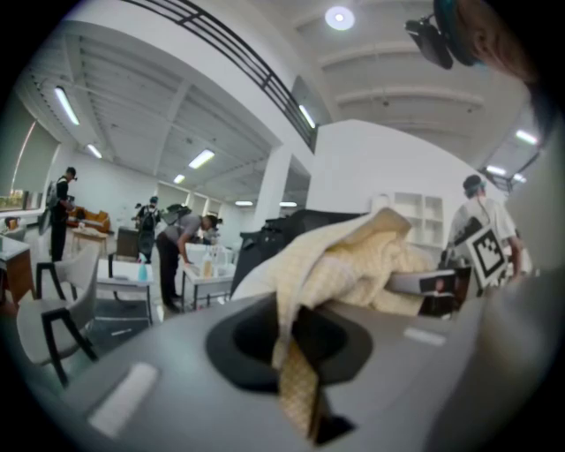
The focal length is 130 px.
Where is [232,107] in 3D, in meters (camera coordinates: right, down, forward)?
(-0.594, -1.372, 1.177)

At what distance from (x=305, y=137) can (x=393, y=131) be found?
1799 mm

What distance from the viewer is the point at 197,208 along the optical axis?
533.8cm

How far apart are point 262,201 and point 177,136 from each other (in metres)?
2.483

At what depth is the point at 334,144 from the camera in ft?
7.911

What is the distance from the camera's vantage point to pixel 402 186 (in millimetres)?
1606

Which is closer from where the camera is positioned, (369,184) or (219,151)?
(369,184)

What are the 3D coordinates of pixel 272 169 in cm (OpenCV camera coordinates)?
(-16.7, -80.7, 180.1)

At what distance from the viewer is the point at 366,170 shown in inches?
77.34

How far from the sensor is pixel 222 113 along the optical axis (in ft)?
5.025

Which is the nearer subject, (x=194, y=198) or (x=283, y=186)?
(x=283, y=186)

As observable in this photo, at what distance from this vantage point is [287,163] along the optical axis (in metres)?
1.901

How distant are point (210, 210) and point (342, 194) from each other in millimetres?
5496

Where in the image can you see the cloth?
[349, 264]

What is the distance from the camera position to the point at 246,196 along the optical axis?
5.434 metres

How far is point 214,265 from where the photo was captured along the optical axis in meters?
1.280

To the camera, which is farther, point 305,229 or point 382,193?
point 382,193

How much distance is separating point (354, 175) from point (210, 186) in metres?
5.073
